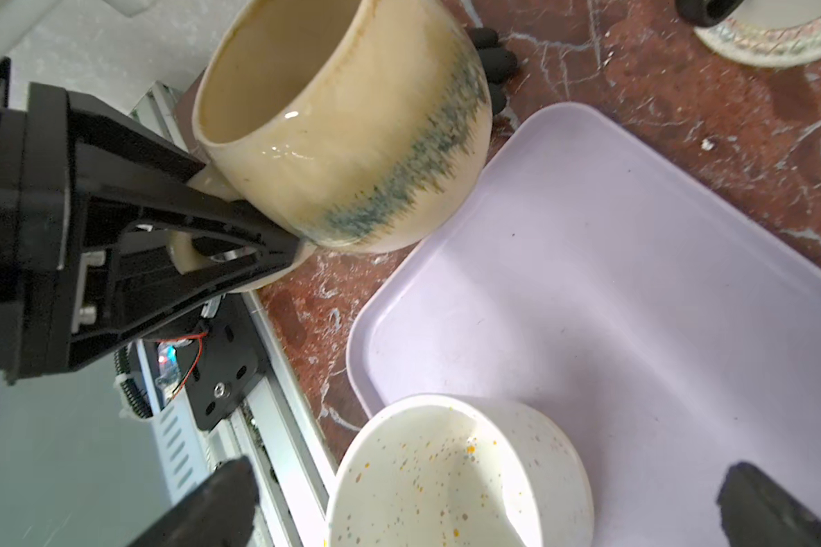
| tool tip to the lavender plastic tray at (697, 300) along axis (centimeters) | 13 |
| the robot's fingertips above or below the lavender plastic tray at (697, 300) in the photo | below |
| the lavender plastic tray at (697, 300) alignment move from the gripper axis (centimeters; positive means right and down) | (11, 6) |
